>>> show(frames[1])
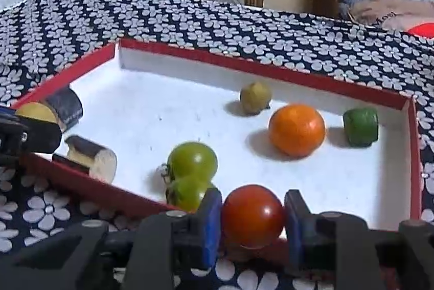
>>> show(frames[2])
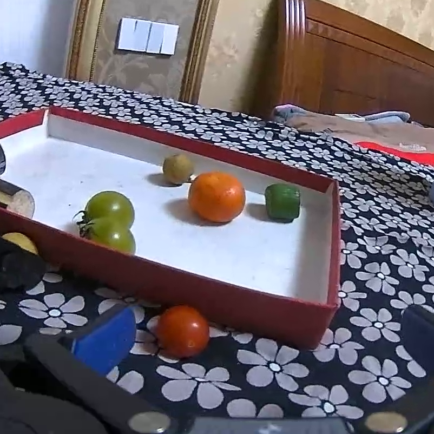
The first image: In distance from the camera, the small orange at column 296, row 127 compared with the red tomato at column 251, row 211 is farther.
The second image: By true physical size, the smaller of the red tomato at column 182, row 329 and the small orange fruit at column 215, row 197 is the red tomato.
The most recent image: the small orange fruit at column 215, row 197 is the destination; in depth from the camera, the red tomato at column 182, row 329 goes farther
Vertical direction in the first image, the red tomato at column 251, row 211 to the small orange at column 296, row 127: up.
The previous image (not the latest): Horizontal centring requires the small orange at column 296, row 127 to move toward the left.
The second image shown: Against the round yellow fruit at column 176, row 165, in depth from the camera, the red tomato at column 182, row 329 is closer.
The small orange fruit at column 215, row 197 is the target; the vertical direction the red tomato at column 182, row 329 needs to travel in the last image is up.
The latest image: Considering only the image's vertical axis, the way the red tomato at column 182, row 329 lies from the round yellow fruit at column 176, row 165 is down.
